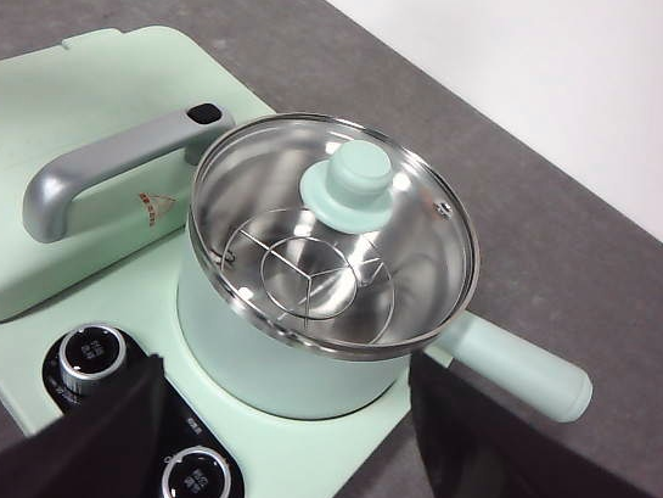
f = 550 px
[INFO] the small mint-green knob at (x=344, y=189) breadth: 4.2 cm
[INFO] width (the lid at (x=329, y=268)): 15.2 cm
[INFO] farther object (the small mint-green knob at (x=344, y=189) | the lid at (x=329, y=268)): The lid
